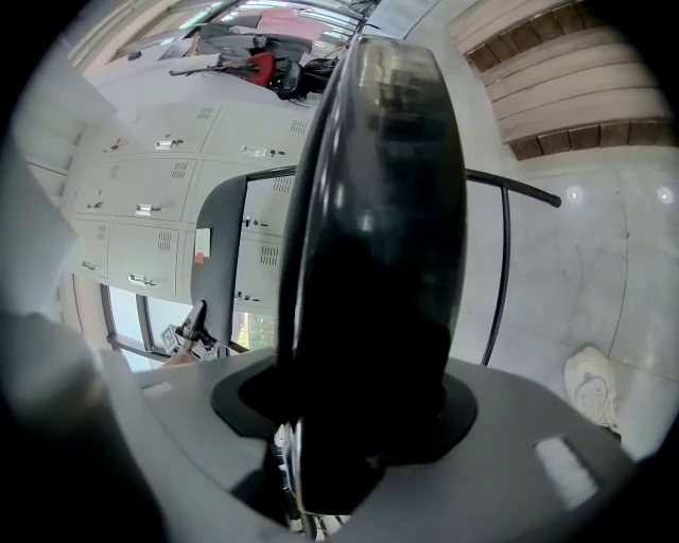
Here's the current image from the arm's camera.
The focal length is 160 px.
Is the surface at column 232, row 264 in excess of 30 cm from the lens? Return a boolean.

True

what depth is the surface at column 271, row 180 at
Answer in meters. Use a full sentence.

The camera is separated from the surface at column 271, row 180 by 0.552 m.

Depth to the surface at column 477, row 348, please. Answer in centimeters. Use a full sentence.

The range from the camera to the surface at column 477, row 348 is 45.2 cm.

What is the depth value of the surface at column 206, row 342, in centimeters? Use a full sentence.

The z-distance from the camera to the surface at column 206, row 342 is 37.0 cm.

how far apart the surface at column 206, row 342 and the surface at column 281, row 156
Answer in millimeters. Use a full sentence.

A string stretched from the surface at column 206, row 342 to the surface at column 281, row 156 would measure 720 mm.

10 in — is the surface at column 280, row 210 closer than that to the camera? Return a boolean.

False

